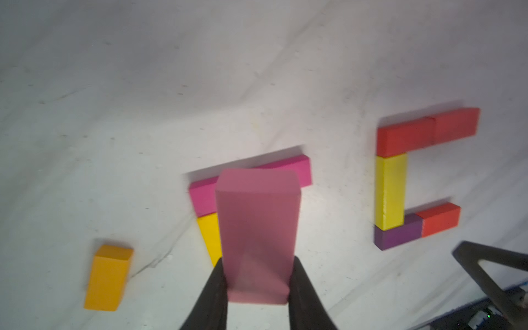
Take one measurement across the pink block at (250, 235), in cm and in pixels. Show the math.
Actual size ≈ 2.6 cm
Edges: (220, 234), (295, 237)
Size in pixels = sqrt((295 - 220)^2 + (237 - 234)^2) = 75 px
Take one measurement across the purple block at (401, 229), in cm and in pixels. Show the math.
Actual size ≈ 6.2 cm
Edges: (374, 239), (422, 223)
Size in pixels = sqrt((422 - 374)^2 + (239 - 223)^2) = 51 px
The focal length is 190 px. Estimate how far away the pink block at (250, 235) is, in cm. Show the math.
Depth = focal length * actual size / size in pixels = 190 * 2.6 / 75 = 6.6 cm
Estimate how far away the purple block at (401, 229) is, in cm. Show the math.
Depth = focal length * actual size / size in pixels = 190 * 6.2 / 51 = 23.1 cm
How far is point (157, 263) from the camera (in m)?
0.196
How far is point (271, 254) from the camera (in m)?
0.067
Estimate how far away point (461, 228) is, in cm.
27.5
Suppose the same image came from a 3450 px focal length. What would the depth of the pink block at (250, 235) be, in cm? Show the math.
Depth = focal length * actual size / size in pixels = 3450 * 2.6 / 75 = 119.6 cm
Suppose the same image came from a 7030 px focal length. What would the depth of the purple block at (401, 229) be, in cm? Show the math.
Depth = focal length * actual size / size in pixels = 7030 * 6.2 / 51 = 854.6 cm
